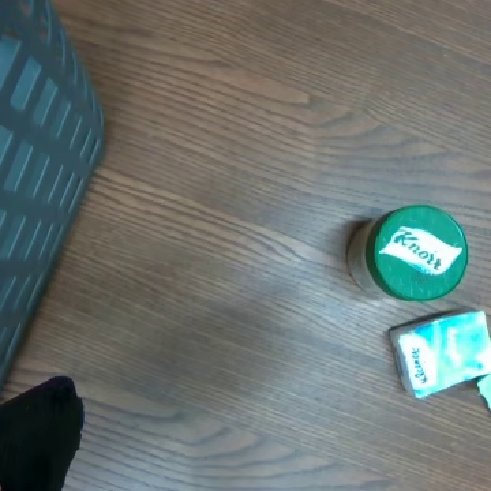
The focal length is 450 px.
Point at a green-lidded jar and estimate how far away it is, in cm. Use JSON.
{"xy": [408, 247], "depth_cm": 29.4}
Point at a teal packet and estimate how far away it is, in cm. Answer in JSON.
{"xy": [445, 349], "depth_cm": 35.0}
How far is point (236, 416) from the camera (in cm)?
35.9
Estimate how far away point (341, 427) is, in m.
0.367
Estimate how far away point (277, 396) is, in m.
0.363
